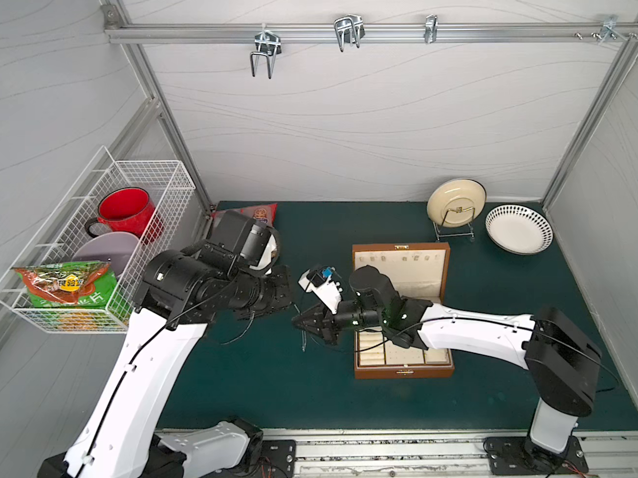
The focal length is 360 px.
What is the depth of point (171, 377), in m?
0.393
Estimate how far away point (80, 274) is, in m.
0.555
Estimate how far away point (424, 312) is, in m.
0.612
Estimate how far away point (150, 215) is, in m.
0.657
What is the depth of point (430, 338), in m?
0.587
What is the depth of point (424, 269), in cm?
89.0
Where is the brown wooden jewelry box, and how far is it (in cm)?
(427, 268), 88.9 cm
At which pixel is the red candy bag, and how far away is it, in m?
(266, 213), 1.142 m
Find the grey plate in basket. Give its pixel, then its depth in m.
(113, 251), 0.632 m
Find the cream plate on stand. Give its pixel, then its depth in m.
(458, 203), 1.032 m
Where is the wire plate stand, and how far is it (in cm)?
(457, 222), 108.4 cm
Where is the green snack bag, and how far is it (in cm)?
(80, 283), 55.3 cm
